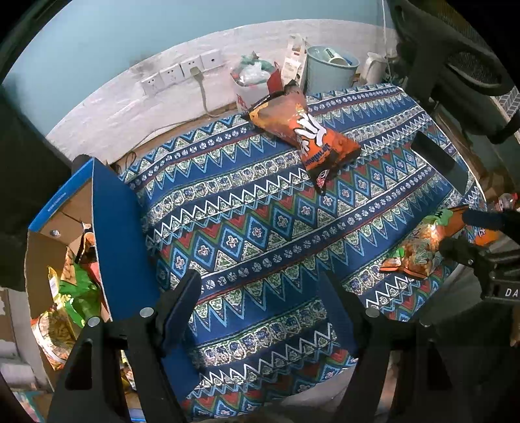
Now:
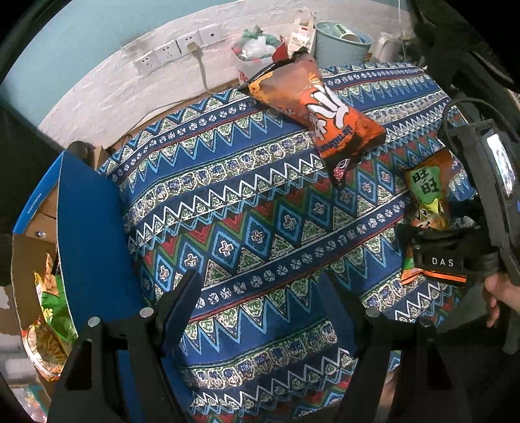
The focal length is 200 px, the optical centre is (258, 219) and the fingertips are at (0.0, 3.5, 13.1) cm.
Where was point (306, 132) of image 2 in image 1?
[295, 151]
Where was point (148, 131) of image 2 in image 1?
[164, 148]
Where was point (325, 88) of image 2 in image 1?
[308, 116]
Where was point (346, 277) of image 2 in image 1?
[330, 263]
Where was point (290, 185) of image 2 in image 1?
[282, 193]
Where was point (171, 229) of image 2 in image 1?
[187, 226]
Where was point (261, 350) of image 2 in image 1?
[262, 325]
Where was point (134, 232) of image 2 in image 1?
[152, 231]
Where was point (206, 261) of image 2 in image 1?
[216, 251]
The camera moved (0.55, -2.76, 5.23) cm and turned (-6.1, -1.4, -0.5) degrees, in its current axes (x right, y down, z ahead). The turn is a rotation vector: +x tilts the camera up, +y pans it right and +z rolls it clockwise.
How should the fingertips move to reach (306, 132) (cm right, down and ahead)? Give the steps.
Match in image 1: (295, 151)
Lens distortion: small
Without the rotation = (295, 151) rotated by (6.1, 1.4, 0.5) degrees = (303, 126)
Shift in y = 126 − 132 = -6 px, too small to triangulate
Estimated depth ≈ 23.4 cm
Right of the camera ≈ 6.1 cm
Down from the camera ≈ -11.1 cm
Offset = (right, down, depth) − fingertips = (6.1, -11.1, 23.4) − (0.0, 3.5, 13.1) = (6.1, -14.6, 10.3) cm
Would closing now pinch that exact spot? no
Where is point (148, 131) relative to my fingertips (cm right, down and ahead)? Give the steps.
Match in image 1: (164, 148)
Lens distortion: too large to triangulate
Estimated depth ≈ 23.1 cm
Right of the camera ≈ -15.6 cm
Down from the camera ≈ -12.3 cm
Offset = (right, down, depth) − fingertips = (-15.6, -12.3, 23.1) − (0.0, 3.5, 13.1) = (-15.6, -15.8, 10.0) cm
Would closing now pinch that exact spot? no
